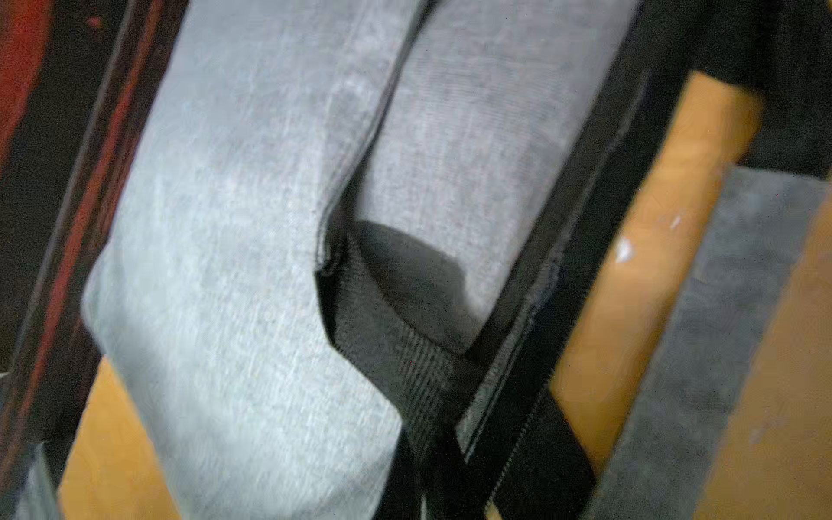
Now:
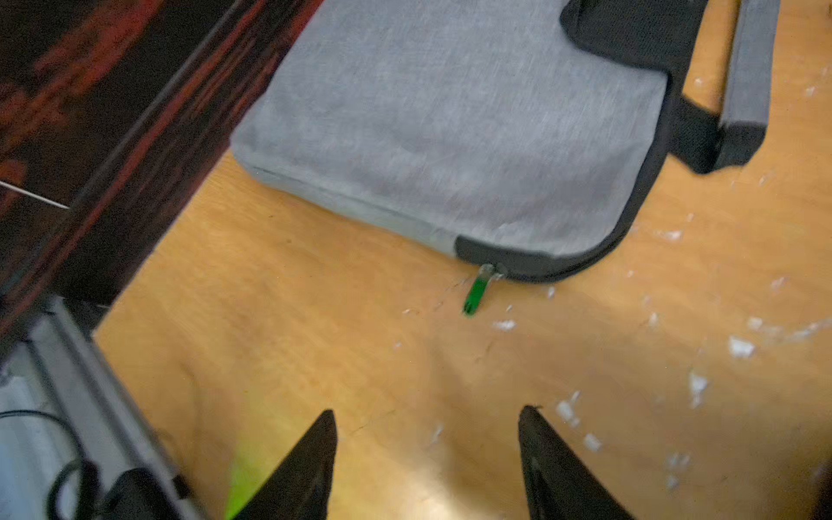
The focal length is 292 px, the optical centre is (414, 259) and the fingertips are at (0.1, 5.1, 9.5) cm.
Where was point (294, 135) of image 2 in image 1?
[120, 313]
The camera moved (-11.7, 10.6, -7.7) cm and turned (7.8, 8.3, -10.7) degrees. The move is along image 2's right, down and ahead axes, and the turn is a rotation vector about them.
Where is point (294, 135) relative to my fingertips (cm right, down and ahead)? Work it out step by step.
Same point in image 1: (120, 313)
Lens distortion: small
With the camera's turn undone = (120, 313) rotated by (-7.8, -8.3, 10.7) degrees = (-1, 296)
Shift in x = -1 - 294 = -295 px
Pixels from centre = -1 - 414 = -415 px
Depth = (focal length * move right - pixels from centre * move ahead) / shift = (292 * (-11.7) - (-415) * (-7.7)) / (-295) = (-3416.4 - 3195.5) / (-295) = -6611.9 / (-295) = 22.4 cm
Right of the camera ~ -9.2 cm
Down from the camera ~ -8.9 cm
From the fingertips = (right, down, depth) - fingertips = (-9.2, -8.9, 22.4) - (0.1, 5.1, 9.5) = (-9.3, -14.0, 12.9) cm
Would closing now pinch that exact spot? no
